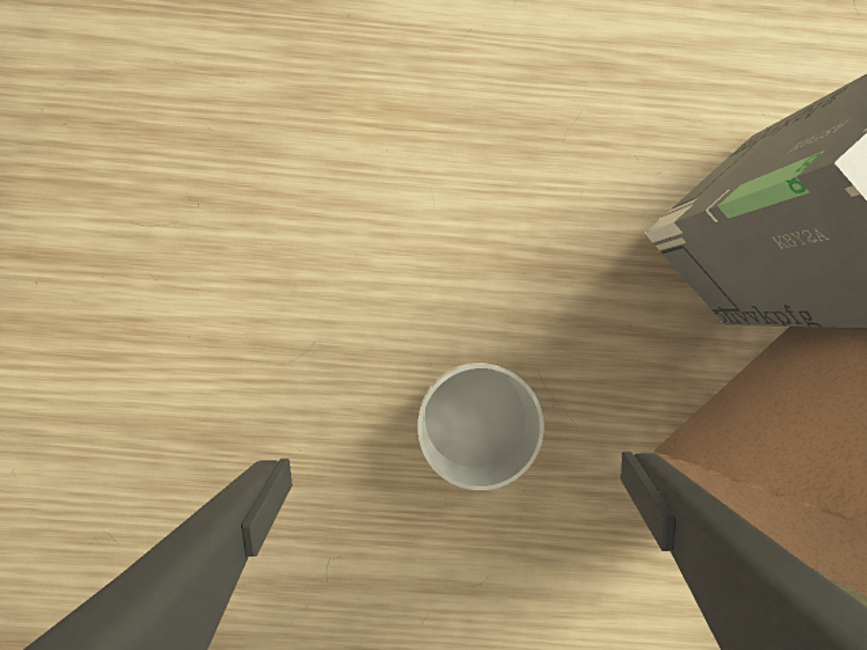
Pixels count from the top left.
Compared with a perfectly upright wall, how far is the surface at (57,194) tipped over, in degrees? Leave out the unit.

90

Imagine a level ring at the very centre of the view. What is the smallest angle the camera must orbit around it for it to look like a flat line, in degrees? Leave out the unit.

88

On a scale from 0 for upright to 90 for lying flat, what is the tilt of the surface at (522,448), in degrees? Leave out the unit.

6

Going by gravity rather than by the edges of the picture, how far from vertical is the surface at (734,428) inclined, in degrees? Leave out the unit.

10

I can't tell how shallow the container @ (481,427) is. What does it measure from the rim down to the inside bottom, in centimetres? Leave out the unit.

1.9

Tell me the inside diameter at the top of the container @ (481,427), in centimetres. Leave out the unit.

4.1

